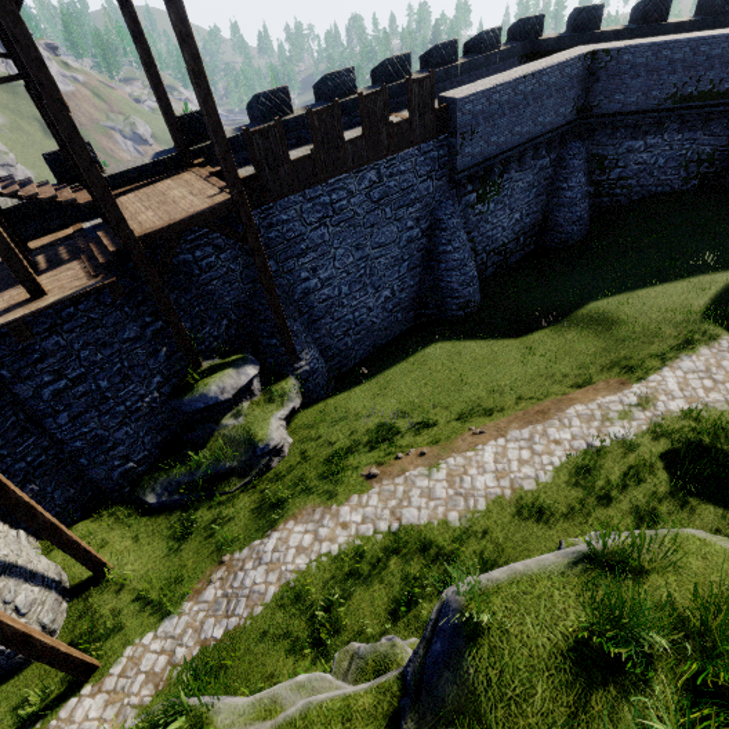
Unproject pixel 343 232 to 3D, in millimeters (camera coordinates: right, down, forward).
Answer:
(-760, -4801, 15889)

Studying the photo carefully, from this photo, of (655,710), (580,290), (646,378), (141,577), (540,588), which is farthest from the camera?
(580,290)

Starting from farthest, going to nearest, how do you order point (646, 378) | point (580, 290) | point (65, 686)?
point (580, 290), point (646, 378), point (65, 686)

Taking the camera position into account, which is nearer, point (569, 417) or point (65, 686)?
point (65, 686)

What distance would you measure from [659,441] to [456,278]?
1022 cm

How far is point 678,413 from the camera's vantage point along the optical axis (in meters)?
12.3

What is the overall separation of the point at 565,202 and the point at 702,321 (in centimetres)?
961

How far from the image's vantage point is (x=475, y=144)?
55.5 ft

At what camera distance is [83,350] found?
1150 centimetres

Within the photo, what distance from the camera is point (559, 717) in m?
4.69

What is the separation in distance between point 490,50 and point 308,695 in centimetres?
2501

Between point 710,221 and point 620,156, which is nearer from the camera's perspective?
point 710,221

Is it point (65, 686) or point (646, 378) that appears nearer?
point (65, 686)

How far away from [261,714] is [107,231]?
37.8 feet

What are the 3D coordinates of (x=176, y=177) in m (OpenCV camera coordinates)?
(-5.95, -5.94, 13.97)

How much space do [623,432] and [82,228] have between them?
1688 centimetres

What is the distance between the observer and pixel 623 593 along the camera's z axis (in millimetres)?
5024

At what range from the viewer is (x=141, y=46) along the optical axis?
12.1 meters

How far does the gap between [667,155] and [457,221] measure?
39.4 feet

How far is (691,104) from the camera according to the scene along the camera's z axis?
18916 millimetres

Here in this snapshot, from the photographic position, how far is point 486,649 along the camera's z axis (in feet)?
17.1

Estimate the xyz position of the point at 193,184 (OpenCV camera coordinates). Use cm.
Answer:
(-511, -544, 1327)

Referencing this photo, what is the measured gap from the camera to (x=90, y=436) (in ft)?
39.9
